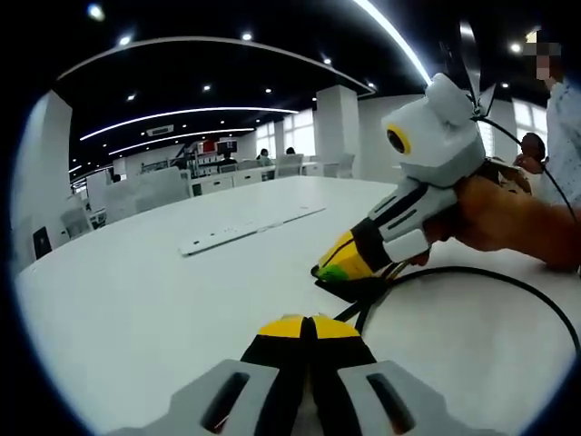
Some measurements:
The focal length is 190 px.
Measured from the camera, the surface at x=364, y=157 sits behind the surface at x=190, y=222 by 454 cm.
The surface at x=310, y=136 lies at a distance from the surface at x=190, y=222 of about 569 cm.
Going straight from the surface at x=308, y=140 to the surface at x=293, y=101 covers 131 cm.
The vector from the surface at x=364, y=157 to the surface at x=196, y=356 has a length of 548 cm.
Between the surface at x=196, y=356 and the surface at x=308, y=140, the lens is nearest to the surface at x=196, y=356.
